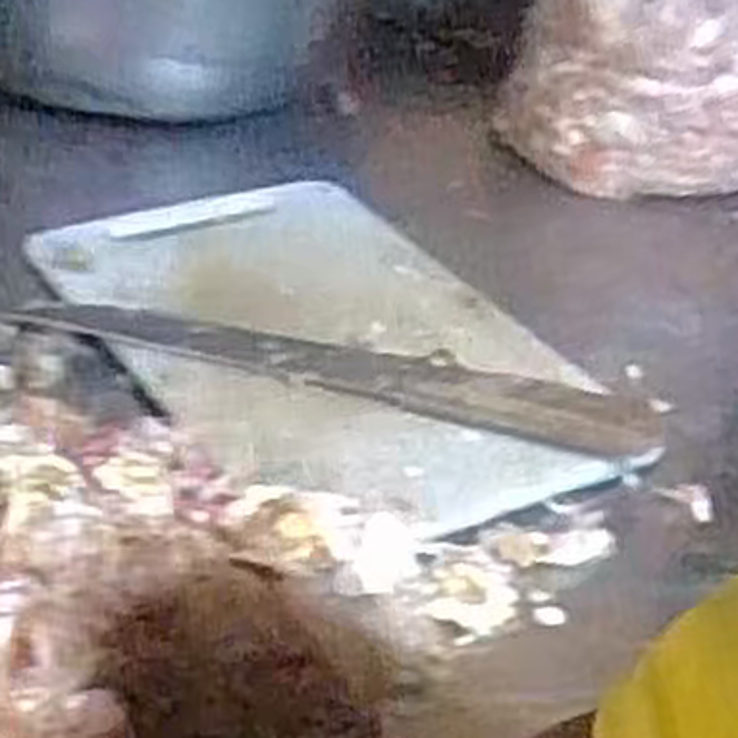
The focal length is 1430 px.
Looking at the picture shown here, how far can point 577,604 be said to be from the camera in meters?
0.71

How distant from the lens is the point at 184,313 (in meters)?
0.83

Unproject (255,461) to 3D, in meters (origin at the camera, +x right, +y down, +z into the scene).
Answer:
(-0.057, 0.046, 0.720)

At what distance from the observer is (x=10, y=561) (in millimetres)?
611

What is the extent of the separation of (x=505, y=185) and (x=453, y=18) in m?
0.18

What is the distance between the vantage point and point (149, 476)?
0.70 m

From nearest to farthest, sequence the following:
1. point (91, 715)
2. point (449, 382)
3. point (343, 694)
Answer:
point (91, 715) → point (343, 694) → point (449, 382)

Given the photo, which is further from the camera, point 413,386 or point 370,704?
point 413,386

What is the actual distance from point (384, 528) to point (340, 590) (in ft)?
0.20

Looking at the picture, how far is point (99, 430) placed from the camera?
73.7 centimetres

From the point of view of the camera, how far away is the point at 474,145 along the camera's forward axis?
1065 mm

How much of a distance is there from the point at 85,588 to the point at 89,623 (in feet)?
0.08

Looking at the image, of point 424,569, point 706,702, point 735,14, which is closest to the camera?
point 706,702

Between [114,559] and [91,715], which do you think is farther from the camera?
[114,559]

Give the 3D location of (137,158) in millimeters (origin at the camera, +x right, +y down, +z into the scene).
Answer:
(-179, -163, 1090)

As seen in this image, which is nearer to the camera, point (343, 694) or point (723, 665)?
point (723, 665)

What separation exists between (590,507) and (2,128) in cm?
53.8

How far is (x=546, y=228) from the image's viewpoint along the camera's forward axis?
1025 millimetres

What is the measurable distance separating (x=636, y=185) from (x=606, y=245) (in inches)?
2.62

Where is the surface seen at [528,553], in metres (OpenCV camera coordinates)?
(0.079, 0.091, 0.725)

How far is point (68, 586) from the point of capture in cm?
60.2

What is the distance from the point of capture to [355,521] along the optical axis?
696 millimetres

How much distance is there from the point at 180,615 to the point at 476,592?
0.15 m
